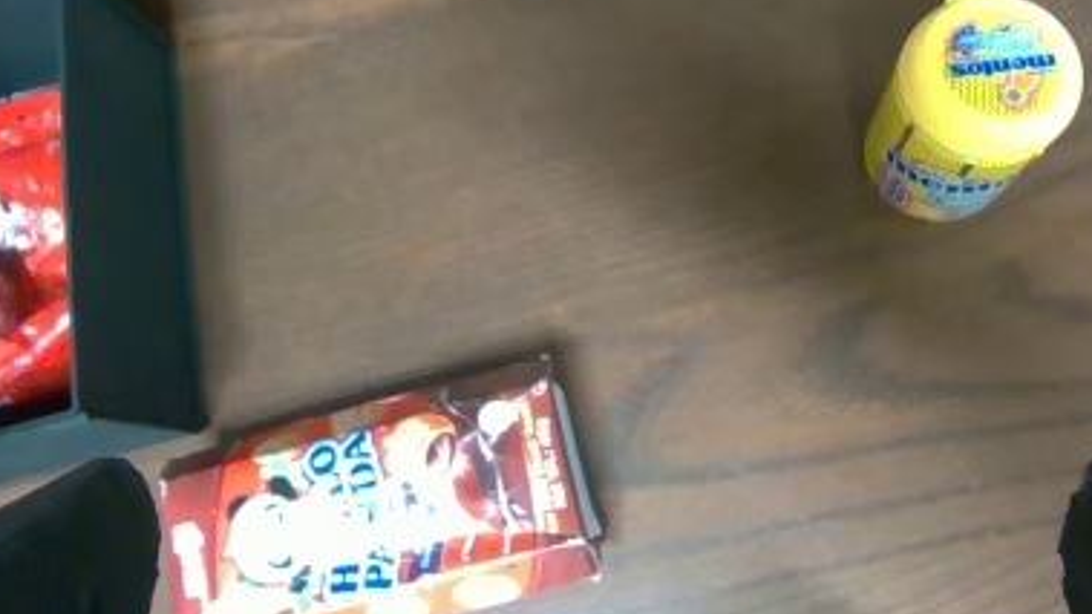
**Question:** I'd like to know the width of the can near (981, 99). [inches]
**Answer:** The width of the can near (981, 99) is 2.1 inches.

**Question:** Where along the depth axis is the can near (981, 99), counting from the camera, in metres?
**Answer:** The can near (981, 99) appears at a camera distance of 0.292 metres.

